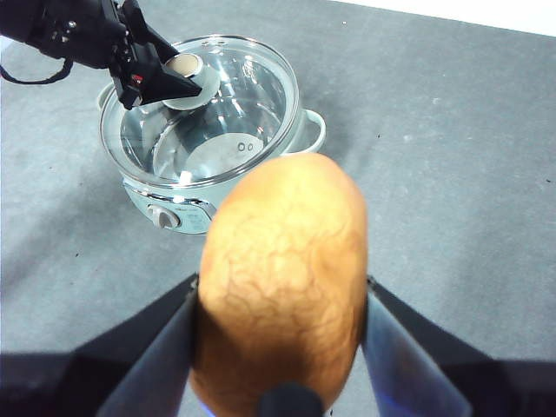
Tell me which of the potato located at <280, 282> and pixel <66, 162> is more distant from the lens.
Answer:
Pixel <66, 162> sits farther back.
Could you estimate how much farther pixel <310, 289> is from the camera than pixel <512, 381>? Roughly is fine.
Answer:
38 millimeters.
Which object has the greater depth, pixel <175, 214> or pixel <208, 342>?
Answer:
Pixel <175, 214>.
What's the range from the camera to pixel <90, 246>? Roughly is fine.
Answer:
Pixel <90, 246> sits about 544 millimeters away.
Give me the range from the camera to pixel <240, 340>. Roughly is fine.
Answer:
Maybe 96 millimeters.
